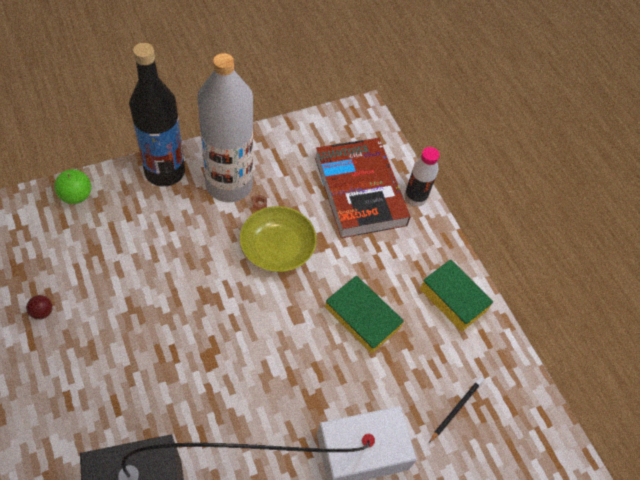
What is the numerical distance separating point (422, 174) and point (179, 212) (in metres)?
0.443

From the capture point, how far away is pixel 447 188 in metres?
2.526

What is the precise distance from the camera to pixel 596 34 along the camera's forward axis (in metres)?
3.038

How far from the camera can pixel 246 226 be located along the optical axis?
1.224 meters

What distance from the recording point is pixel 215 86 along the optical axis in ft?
3.454

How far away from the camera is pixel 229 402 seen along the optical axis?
1.079 m

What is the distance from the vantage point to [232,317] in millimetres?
1154

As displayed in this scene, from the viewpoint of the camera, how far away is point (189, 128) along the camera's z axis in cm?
256.9

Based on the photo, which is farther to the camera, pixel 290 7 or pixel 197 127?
pixel 290 7

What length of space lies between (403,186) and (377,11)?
6.207 feet

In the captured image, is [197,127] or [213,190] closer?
[213,190]

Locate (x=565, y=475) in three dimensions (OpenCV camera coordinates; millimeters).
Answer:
(379, 363, 1064)

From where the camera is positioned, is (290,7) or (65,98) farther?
(290,7)

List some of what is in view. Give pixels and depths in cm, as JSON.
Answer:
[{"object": "ball", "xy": [39, 307], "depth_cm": 109.5}, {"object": "sponge", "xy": [456, 295], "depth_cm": 117.0}]

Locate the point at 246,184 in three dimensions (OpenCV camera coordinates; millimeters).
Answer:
(-133, -101, 1253)

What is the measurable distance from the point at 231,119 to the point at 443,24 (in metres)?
2.154

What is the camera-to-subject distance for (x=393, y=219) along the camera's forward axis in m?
1.246

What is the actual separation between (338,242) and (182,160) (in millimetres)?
322
